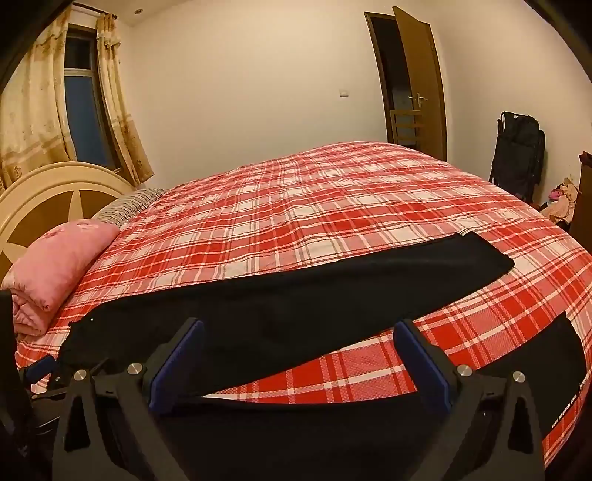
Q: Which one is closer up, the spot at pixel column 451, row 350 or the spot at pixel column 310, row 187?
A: The spot at pixel column 451, row 350
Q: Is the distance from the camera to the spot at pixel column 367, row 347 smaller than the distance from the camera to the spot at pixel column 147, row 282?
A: Yes
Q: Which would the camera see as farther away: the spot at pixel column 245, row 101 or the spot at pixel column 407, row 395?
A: The spot at pixel column 245, row 101
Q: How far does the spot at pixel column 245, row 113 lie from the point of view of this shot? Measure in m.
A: 1.791 m
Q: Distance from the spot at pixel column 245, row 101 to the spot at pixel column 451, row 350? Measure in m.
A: 2.272 m
